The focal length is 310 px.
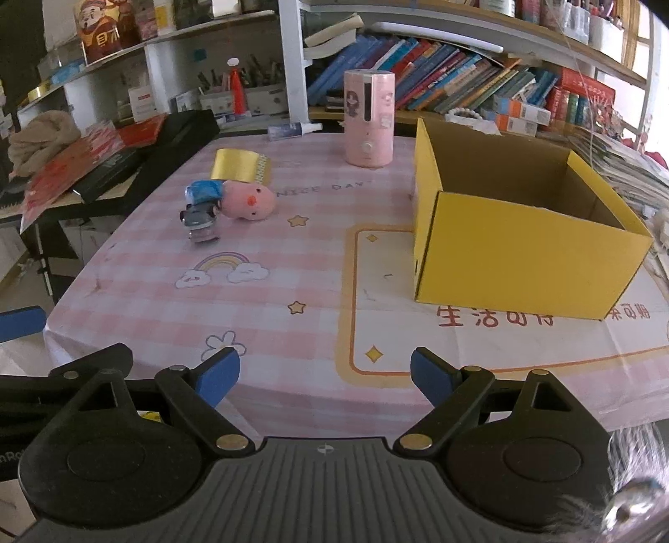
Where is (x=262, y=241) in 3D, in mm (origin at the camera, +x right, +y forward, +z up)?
(-72, 365, 43)

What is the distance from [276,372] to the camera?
0.242 metres

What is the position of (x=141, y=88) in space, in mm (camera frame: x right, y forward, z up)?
(-540, 684, 563)

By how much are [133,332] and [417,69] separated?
751mm

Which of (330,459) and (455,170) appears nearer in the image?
(330,459)

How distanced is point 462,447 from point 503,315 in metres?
0.263

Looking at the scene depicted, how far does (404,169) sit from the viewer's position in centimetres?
50.0

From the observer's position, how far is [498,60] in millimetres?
531

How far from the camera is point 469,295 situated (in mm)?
268

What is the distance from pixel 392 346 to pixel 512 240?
13.3cm

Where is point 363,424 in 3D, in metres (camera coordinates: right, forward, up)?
(0.031, 0.222, -0.113)

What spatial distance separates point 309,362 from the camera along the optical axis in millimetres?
247

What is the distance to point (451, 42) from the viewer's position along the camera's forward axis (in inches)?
20.65

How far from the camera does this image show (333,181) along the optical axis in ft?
1.548

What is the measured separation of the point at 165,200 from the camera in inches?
18.39

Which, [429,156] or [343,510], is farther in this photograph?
[429,156]

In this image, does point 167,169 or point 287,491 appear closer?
point 287,491

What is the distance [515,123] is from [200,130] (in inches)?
29.58

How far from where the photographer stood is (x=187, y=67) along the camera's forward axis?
2.504 feet

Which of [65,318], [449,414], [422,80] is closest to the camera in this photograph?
[449,414]

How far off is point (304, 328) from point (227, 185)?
0.705 feet

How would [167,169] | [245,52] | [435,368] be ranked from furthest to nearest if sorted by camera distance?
[245,52], [167,169], [435,368]

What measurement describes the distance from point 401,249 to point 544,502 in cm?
32.3
